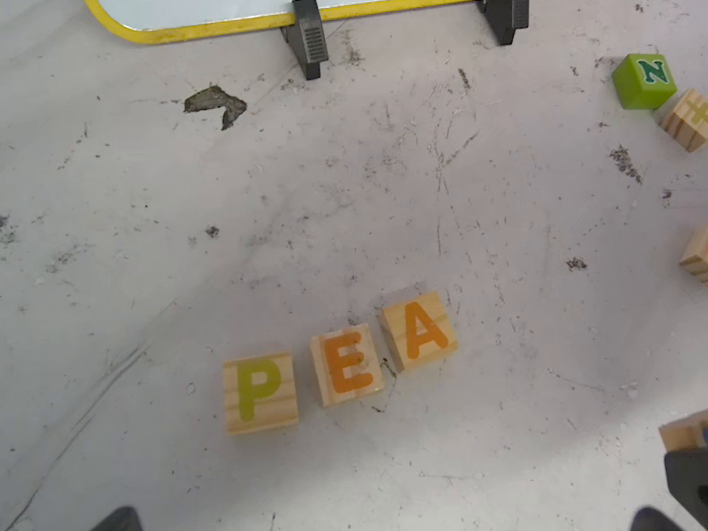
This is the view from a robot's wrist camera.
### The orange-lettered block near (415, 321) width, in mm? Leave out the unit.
32

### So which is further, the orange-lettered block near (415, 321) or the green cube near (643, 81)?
green cube

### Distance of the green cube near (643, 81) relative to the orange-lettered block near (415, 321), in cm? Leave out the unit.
22.4

